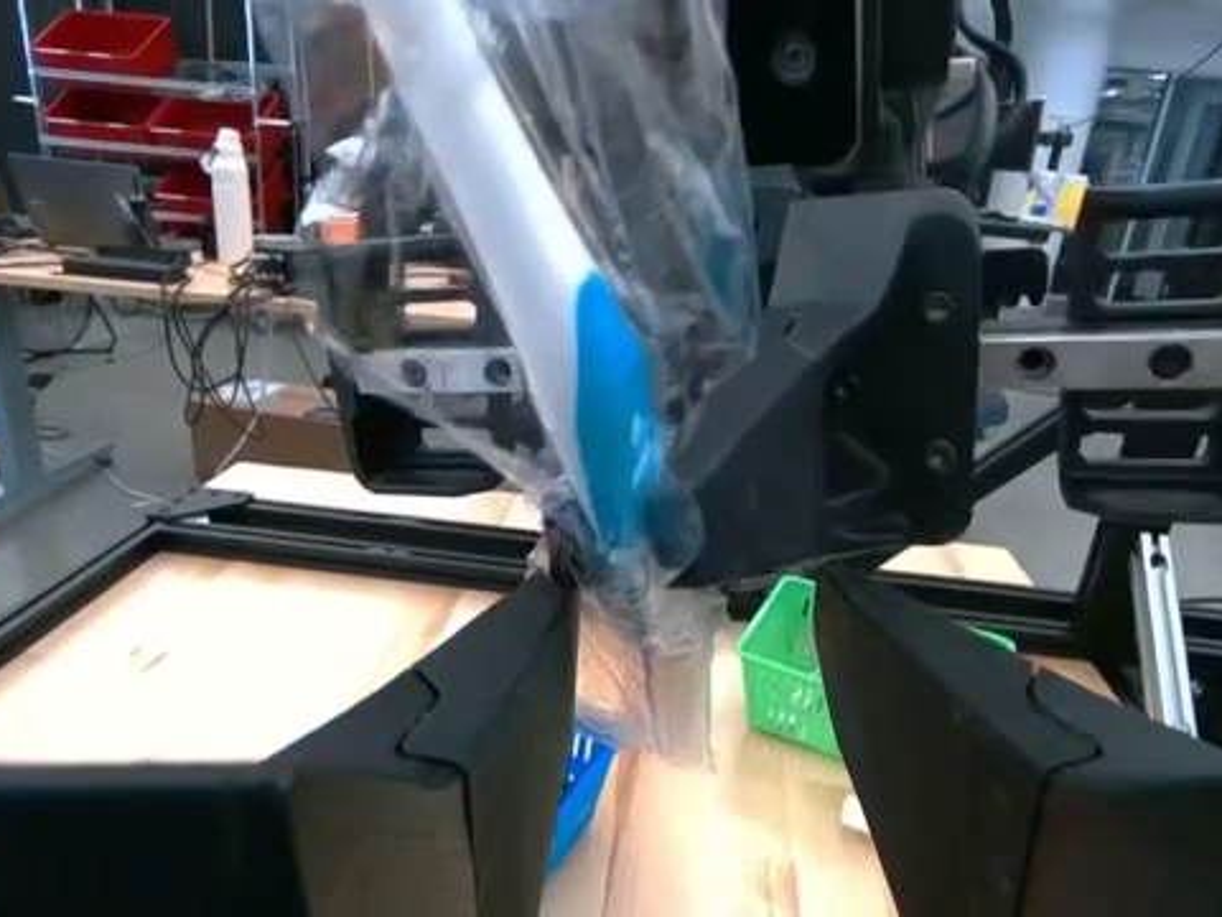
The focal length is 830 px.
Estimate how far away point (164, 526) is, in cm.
63.9
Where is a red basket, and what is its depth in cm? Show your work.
Position in the image: (100, 42)
Edge pixels: (37, 38), (176, 47)
Span in the image = sqrt((176 - 37)^2 + (47 - 38)^2) = 139 px
Actual span ≈ 66.1 cm
Depth = focal length * actual span / span in the image = 830 * 66.1 / 139 = 394.7 cm
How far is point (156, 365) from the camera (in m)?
3.749
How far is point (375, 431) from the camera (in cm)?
18.5
